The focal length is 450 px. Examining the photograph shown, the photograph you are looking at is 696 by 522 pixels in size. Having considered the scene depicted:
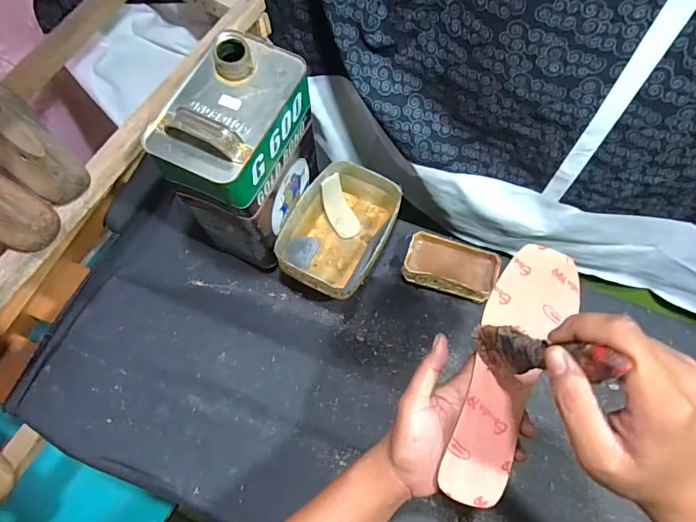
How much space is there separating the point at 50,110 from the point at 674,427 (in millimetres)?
1119

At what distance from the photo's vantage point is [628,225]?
774mm

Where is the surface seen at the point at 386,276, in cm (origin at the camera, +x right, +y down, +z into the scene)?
(5.8, 2.3, 64.6)

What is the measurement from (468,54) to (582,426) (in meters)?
0.506

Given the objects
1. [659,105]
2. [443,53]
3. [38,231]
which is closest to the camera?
[38,231]

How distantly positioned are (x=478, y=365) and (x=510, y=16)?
0.404m

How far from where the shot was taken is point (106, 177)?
51.5 centimetres

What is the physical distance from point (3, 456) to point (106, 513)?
271mm

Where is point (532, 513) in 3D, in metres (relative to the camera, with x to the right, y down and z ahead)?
(0.223, 0.305, 0.514)

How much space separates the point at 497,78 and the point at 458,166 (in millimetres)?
183

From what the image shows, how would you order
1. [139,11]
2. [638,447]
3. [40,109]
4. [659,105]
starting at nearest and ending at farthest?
[638,447], [659,105], [139,11], [40,109]

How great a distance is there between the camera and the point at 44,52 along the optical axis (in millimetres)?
594

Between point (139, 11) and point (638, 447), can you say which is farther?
point (139, 11)

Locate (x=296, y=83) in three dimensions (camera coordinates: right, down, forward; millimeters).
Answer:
(-53, -184, 476)

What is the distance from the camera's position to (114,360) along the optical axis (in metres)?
0.591

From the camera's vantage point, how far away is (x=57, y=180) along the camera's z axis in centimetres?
45.3

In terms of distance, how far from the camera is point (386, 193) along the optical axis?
65.1cm

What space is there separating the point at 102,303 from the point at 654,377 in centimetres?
64.0

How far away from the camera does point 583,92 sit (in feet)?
1.845

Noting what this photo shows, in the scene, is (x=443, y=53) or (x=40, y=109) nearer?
(x=443, y=53)

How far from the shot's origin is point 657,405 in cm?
21.8

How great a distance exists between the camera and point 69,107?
3.176ft

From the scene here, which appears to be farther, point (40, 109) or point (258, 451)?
point (40, 109)
